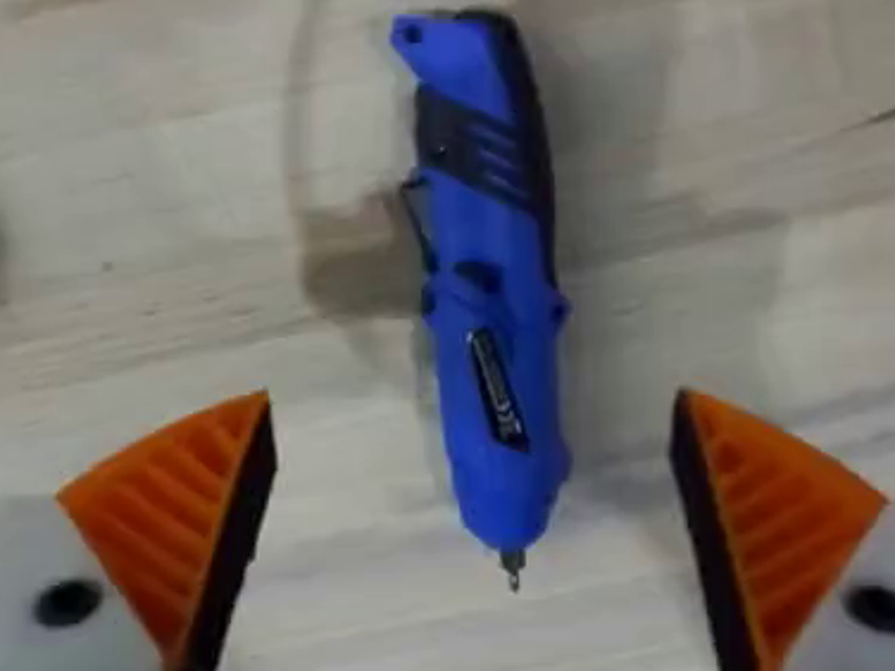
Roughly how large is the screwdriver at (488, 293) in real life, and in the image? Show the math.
Actual size ≈ 21.5 cm
Edge pixels: (459, 13), (518, 574)
Apparent size = √((518 - 459)² + (574 - 13)²) = 564 px
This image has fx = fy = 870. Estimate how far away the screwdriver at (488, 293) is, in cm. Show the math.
Depth = focal length · actual size / apparent size = 870 · 21.5 / 564 = 33.2 cm
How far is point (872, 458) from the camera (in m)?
0.377
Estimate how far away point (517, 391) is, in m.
0.319
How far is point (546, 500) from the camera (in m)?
0.339
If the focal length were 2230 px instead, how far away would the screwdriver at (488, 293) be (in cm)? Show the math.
Depth = focal length · actual size / apparent size = 2230 · 21.5 / 564 = 85.0 cm
